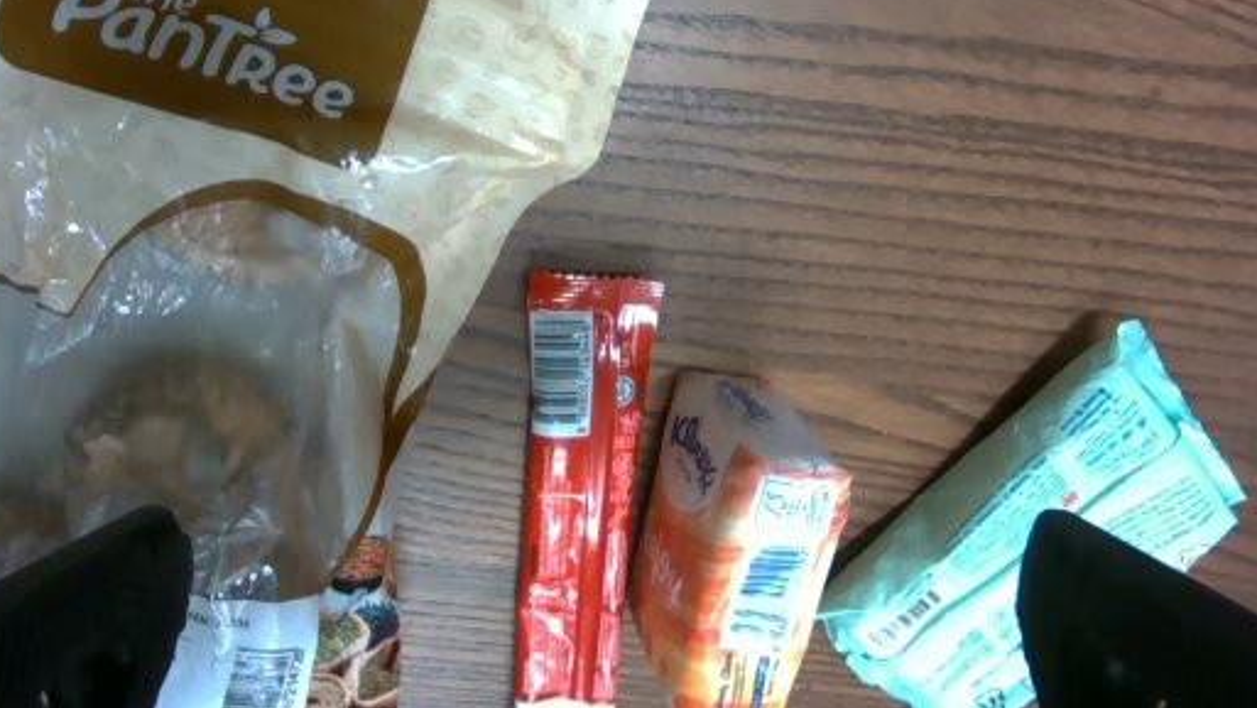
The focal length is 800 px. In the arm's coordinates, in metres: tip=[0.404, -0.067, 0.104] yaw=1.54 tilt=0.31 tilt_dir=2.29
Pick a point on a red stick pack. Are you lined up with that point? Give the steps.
Red stick pack: pixel (589, 314)
Spot straight below the gripper: (490, 302)
Offset right in the picture ≈ 0.024 m
Offset up in the picture ≈ -0.001 m
Picture right, in the arm's axes = (cos(yaw), sin(yaw)) = (cos(1.54), sin(1.54)) = (0.031, 1.000)
Picture up, in the arm's axes = (-sin(yaw), cos(yaw)) = (-1.000, 0.031)
Move = offset right × picture right + offset up × picture up = 0.024 × (0.031, 1.000) + (-0.001) × (-1.000, 0.031) = (0.002, 0.024) m
Goal = tip + move = (0.404, -0.067) + (0.002, 0.024) = (0.406, -0.043) m
Distance to move = √(0.002² + 0.024²) = 0.024 m
Lined up (within 0.02 m)? 0.024 ≥ 0.02, so no
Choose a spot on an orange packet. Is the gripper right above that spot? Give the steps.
Orange packet: pixel (748, 505)
Spot straight below the gripper: (490, 302)
Offset right in the picture ≈ 0.049 m
Offset up in the picture ≈ -0.034 m
Picture right, in the arm's axes = (cos(yaw), sin(yaw)) = (cos(1.54), sin(1.54)) = (0.031, 1.000)
Picture up, in the arm's axes = (-sin(yaw), cos(yaw)) = (-1.000, 0.031)
Move = offset right × picture right + offset up × picture up = 0.049 × (0.031, 1.000) + (-0.034) × (-1.000, 0.031) = (0.036, 0.048) m
Goal = tip + move = (0.404, -0.067) + (0.036, 0.048) = (0.440, -0.019) m
Distance to move = √(0.036² + 0.048²) = 0.060 m
Lined up (within 0.02 m)? 0.060 ≥ 0.02, so no
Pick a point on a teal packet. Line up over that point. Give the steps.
Teal packet: pixel (1101, 454)
Spot straight below the gripper: (490, 302)
Offset right in the picture ≈ 0.170 m
Offset up in the picture ≈ -0.048 m
Picture right, in the arm's axes = (cos(yaw), sin(yaw)) = (cos(1.54), sin(1.54)) = (0.031, 1.000)
Picture up, in the arm's axes = (-sin(yaw), cos(yaw)) = (-1.000, 0.031)
Move = offset right × picture right + offset up × picture up = 0.170 × (0.031, 1.000) + (-0.048) × (-1.000, 0.031) = (0.053, 0.169) m
Goal = tip + move = (0.404, -0.067) + (0.053, 0.169) = (0.457, 0.102) m
Distance to move = √(0.053² + 0.169²) = 0.177 m
Lined up already (within 0.02 m)? 0.177 ≥ 0.02, so no
